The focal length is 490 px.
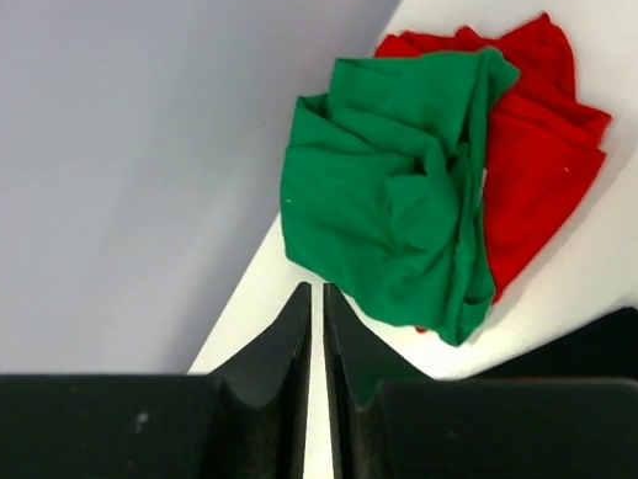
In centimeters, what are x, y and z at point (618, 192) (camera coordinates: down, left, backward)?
(-3.4, -21.6, -34.3)

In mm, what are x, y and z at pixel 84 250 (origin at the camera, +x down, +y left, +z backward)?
(10, 217, -448)

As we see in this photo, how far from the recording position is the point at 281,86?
19.14 inches

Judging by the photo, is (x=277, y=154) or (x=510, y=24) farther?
(x=277, y=154)

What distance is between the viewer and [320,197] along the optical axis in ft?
1.443

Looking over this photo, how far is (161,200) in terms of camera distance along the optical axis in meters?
0.472

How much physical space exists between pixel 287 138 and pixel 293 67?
0.079 metres

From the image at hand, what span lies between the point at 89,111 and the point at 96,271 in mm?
165

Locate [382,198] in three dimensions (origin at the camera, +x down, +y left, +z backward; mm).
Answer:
(-33, -51, -389)

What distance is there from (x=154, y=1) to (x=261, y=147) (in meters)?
0.183

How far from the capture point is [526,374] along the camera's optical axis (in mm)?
360

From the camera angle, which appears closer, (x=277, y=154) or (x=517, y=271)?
(x=517, y=271)

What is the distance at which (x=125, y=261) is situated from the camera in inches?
19.14

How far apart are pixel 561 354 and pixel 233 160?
347mm

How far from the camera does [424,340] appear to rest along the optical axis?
0.419m

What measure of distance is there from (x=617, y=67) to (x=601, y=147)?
0.200 feet

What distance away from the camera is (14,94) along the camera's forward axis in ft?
1.113

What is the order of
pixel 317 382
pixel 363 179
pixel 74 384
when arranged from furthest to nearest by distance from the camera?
pixel 317 382
pixel 363 179
pixel 74 384

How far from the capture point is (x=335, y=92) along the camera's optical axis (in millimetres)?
442

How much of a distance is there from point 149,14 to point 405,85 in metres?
0.203

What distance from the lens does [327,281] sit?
1.506 feet

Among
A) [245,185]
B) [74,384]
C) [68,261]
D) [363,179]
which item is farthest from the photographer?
[245,185]

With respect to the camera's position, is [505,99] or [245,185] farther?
[245,185]
